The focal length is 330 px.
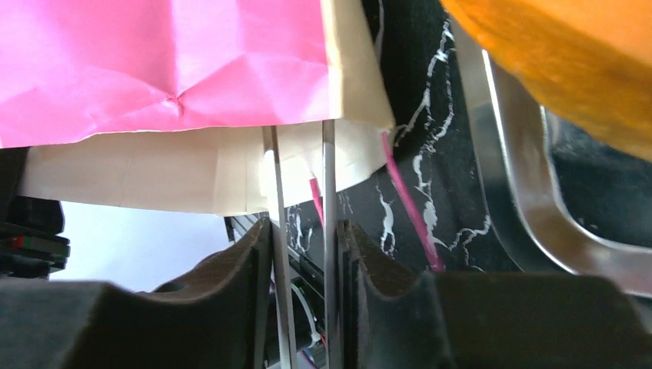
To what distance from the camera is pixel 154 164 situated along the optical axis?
225 millimetres

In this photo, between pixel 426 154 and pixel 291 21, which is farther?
pixel 426 154

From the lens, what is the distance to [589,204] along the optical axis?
0.336ft

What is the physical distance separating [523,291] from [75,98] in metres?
0.13

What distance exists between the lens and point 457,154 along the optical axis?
14.2 centimetres

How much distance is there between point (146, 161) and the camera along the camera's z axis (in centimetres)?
22.2

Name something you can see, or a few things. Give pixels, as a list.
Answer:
- thin pink cord (407, 200)

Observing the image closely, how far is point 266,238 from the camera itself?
4.95 inches

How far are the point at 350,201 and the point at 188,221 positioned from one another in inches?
17.00

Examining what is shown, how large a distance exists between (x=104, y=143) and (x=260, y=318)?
0.17 metres

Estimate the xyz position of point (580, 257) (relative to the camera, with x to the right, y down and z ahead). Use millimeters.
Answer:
(79, 22, 103)

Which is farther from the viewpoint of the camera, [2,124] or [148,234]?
[148,234]

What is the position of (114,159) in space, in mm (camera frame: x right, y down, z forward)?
(-135, -18, 211)

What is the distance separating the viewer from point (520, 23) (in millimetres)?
53

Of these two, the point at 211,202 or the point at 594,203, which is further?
the point at 211,202

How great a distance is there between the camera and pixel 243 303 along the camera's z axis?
0.09 metres

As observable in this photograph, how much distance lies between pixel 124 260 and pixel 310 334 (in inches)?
14.87

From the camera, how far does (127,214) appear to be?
518mm
